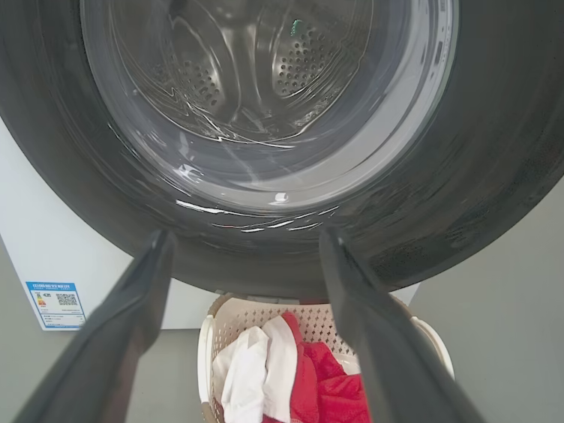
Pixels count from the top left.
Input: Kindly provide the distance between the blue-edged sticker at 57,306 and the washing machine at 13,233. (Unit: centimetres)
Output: 13.4 cm.
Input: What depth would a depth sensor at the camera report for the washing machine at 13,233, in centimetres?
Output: 40.2 cm.
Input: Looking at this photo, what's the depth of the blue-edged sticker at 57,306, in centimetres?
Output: 48.2 cm.
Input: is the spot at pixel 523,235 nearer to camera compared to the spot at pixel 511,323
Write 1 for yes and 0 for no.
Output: 0
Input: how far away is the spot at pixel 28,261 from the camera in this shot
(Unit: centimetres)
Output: 42.9 cm.
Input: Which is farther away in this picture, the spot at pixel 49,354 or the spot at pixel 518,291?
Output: The spot at pixel 518,291.
